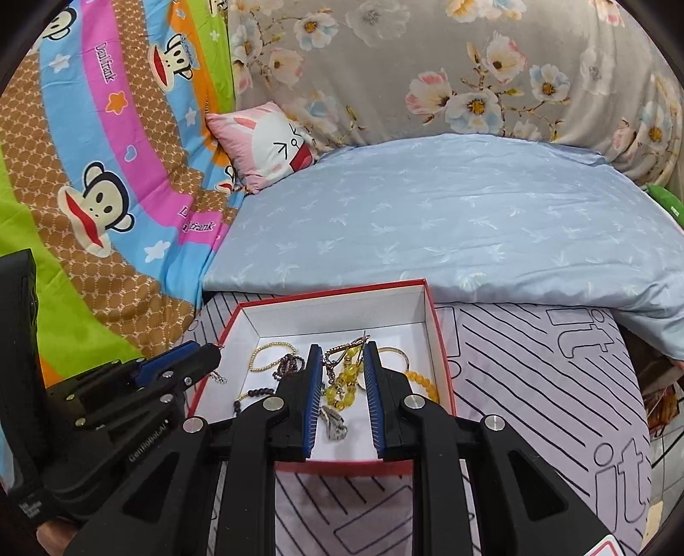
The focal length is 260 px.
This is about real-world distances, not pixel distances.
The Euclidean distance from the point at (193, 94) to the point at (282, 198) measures 49 cm.
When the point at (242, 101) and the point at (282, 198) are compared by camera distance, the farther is the point at (242, 101).
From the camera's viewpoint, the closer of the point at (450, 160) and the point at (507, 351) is the point at (507, 351).
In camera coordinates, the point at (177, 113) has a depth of 52 cm.
